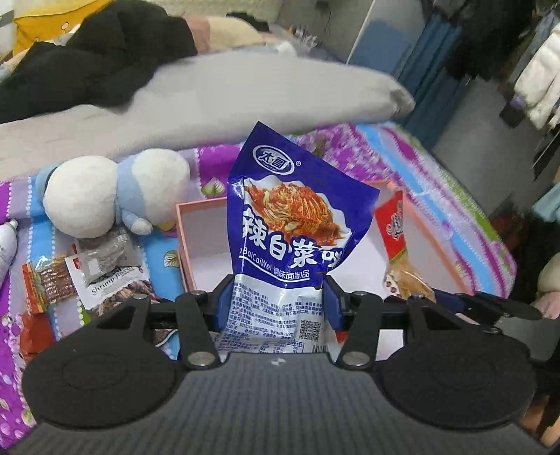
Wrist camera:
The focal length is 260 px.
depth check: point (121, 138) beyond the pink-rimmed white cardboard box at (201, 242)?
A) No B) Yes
B
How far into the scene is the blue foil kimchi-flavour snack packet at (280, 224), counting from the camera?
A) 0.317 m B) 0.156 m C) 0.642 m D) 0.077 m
B
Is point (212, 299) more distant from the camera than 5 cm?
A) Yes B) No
A
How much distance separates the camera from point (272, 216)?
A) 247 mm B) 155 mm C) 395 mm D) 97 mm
B
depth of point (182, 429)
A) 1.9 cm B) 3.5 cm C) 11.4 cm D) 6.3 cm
B
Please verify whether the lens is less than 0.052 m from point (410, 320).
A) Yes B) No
B
